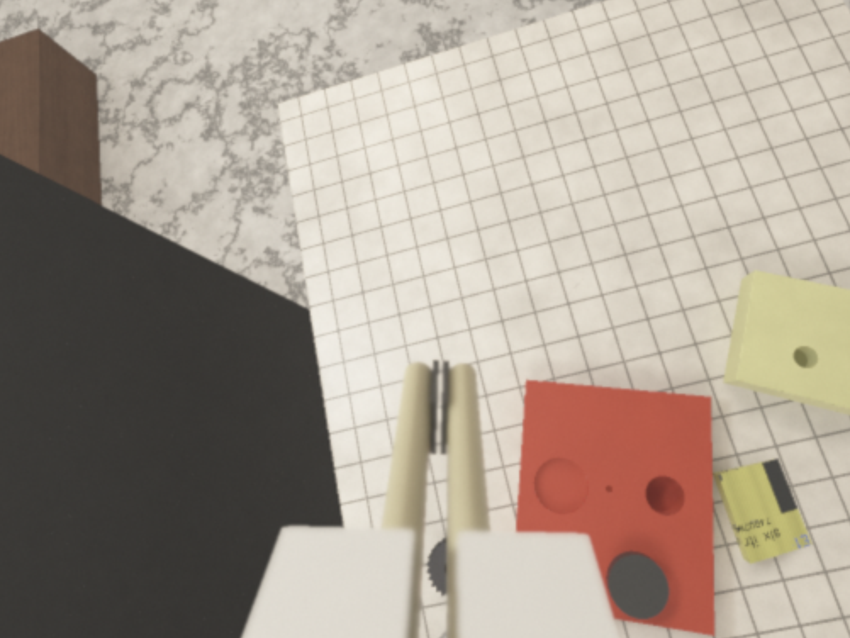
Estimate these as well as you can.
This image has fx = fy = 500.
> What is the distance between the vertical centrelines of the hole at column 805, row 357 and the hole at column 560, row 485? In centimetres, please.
~20.4cm.
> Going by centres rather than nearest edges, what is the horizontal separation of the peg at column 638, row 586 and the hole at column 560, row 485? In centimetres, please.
~8.1cm.
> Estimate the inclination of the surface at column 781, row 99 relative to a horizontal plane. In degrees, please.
~0°.
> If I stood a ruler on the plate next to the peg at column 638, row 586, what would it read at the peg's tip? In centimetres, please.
~1.1cm.
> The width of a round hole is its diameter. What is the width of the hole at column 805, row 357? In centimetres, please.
~1.7cm.
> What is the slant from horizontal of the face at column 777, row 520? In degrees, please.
~15°.
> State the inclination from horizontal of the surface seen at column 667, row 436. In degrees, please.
~0°.
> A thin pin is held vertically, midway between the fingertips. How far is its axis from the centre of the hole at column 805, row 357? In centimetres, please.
~22.3cm.
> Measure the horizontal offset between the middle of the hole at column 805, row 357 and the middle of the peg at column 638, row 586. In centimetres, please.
~20.6cm.
